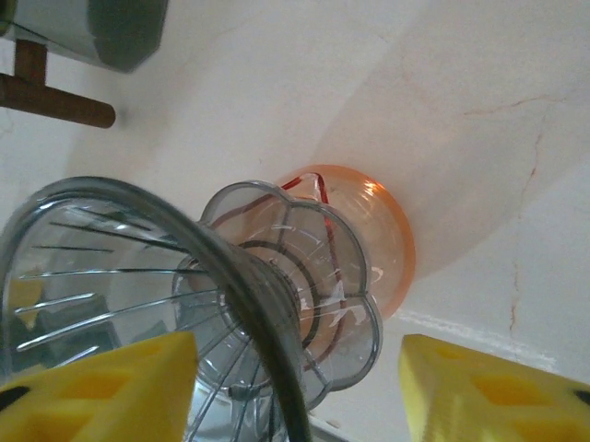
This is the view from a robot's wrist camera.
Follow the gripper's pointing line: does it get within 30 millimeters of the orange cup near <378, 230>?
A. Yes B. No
B

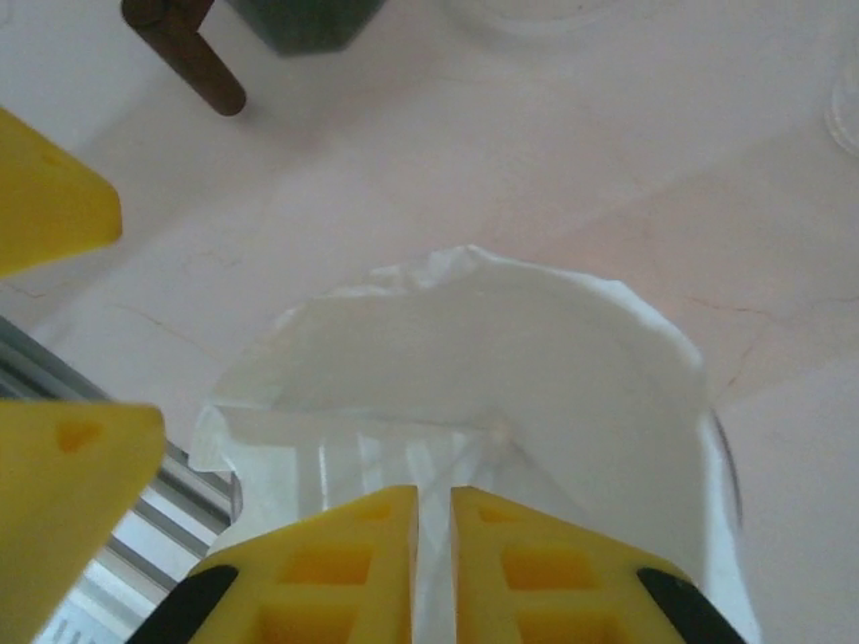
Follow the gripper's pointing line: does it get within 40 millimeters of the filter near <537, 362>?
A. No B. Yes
A

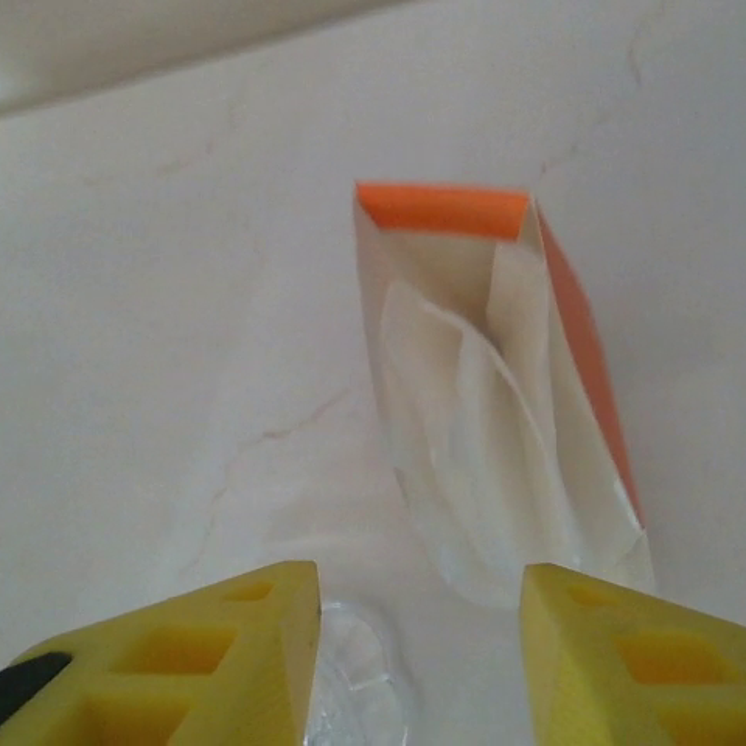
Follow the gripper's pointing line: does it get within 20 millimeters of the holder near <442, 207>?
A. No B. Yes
A

